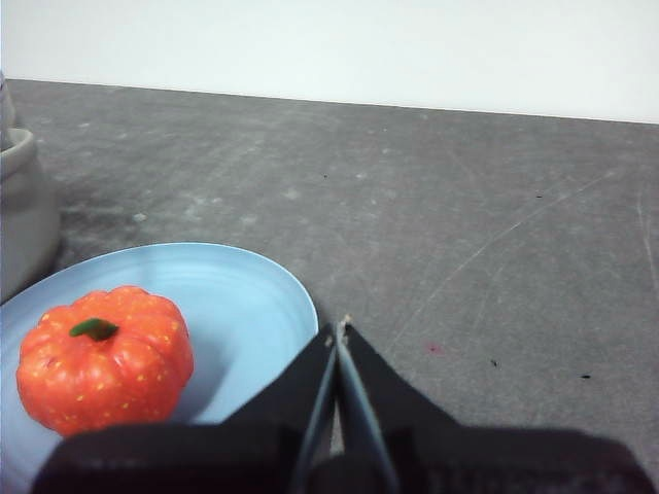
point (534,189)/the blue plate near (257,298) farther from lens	point (534,189)
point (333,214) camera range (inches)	17.3
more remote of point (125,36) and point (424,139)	point (125,36)
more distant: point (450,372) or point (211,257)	point (211,257)
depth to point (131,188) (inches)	18.9
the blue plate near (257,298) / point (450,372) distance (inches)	5.4
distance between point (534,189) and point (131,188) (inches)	16.4
